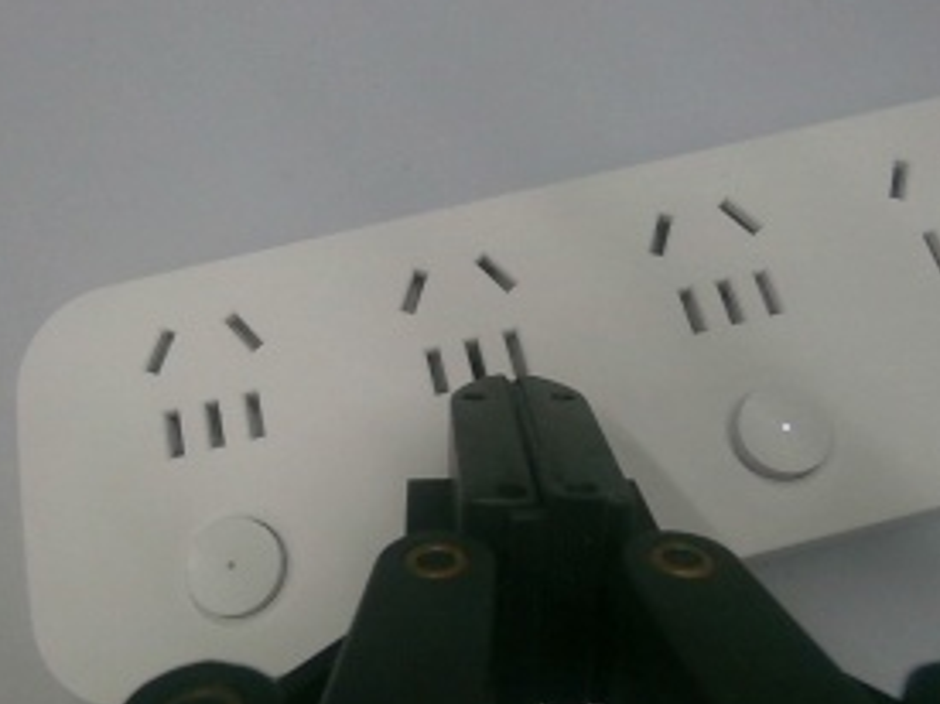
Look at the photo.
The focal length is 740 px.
- Compared to the round button, is the power strip more to the left or to the right in this photo?
- Left
- Quick one: in the image, is the round button down or up from the power strip?
- Down
- Is the round button too wide for a parallel gripper with a 1 inch stroke? Write 1 for yes and 0 for no.
- 0
